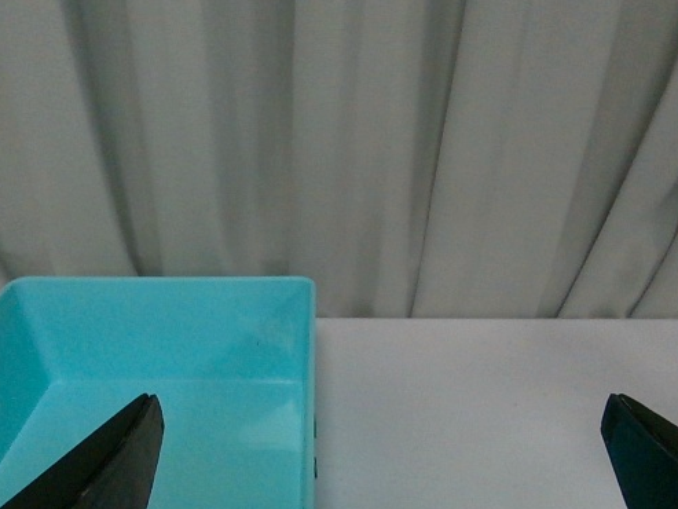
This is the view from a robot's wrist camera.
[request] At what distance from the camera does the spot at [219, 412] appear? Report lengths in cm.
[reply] 44 cm
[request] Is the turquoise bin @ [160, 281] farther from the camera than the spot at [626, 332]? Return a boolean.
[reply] false
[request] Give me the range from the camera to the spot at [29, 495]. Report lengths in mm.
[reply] 69 mm
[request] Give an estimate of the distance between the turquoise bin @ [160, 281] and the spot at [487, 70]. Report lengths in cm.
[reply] 30 cm
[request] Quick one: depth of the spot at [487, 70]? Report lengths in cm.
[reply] 43 cm
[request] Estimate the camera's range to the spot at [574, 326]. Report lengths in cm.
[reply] 57 cm
